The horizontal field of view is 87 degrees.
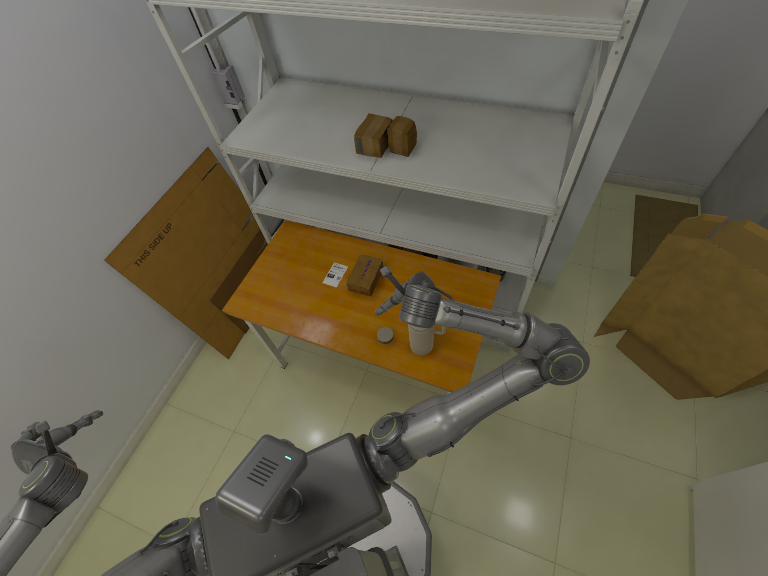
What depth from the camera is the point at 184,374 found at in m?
2.593

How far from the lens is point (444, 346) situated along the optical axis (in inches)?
68.58

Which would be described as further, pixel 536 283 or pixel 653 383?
pixel 536 283

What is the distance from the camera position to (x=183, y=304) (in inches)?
90.07

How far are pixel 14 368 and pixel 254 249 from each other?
54.04 inches

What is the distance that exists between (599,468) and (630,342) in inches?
31.51

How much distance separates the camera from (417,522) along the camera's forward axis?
5.943 ft

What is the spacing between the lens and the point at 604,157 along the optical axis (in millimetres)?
1872

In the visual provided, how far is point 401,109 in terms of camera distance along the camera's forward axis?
1897 mm

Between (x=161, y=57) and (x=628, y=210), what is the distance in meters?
3.144

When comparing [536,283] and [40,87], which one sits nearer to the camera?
[40,87]

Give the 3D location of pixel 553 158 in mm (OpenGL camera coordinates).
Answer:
(679, 519, -1621)

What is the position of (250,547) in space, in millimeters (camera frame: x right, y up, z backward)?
(-267, -520, -810)

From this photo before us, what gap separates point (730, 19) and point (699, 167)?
0.985 m

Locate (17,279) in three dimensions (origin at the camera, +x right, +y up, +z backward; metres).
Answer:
(-1.426, 0.033, -1.574)

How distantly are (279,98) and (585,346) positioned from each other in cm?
224.0

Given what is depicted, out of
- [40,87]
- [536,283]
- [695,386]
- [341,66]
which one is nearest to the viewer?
[40,87]

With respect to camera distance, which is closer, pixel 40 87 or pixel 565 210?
pixel 40 87

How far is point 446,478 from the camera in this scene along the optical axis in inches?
84.09

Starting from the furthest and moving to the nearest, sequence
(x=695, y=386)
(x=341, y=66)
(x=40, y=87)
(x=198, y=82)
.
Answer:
(x=695, y=386)
(x=198, y=82)
(x=341, y=66)
(x=40, y=87)

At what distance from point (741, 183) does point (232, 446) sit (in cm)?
347.1

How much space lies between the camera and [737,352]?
1.978m

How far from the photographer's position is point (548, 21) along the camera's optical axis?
102.0cm
